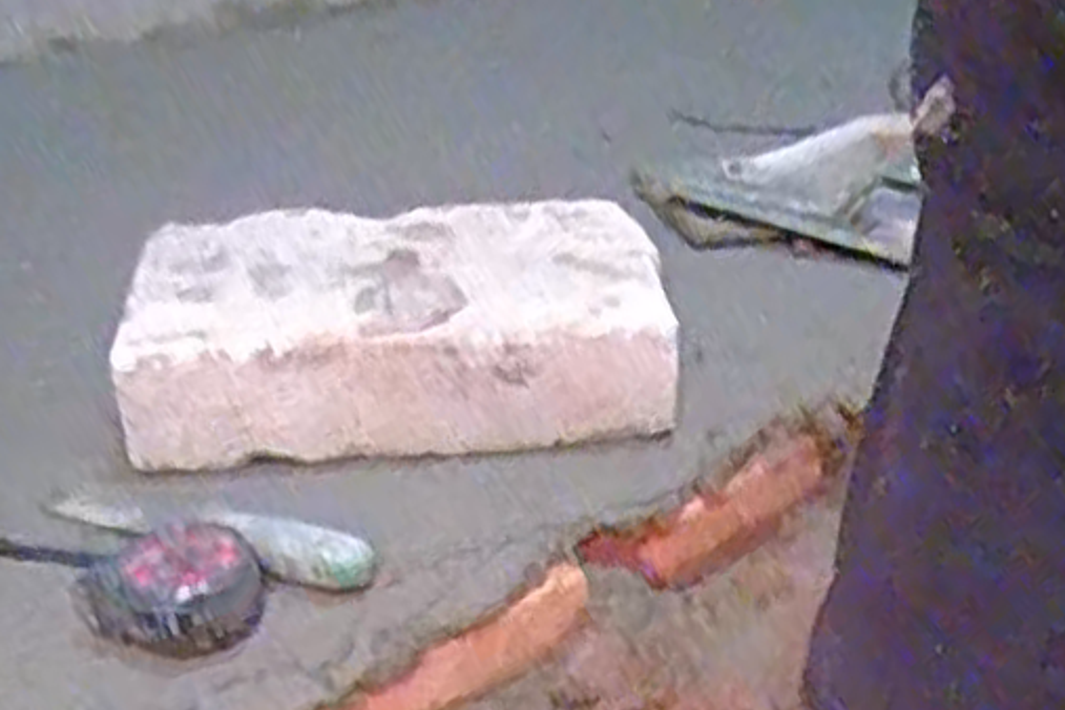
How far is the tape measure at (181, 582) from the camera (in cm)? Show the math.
Edges: (73, 590), (266, 590)
Real size ≈ 9.1 cm
Size in the image = 266 − 73 = 193 px
Focal length ≈ 1400 px
Depth = focal length × real size ÷ size in the image = 1400 × 9.1 ÷ 193 = 66.0 cm
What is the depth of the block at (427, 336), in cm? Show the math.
Edges: (110, 354), (677, 318)
Real size ≈ 34.5 cm
Size in the image = √((677 − 110)² + (354 − 318)²) = 568 px
Depth = focal length × real size ÷ size in the image = 1400 × 34.5 ÷ 568 = 85.0 cm
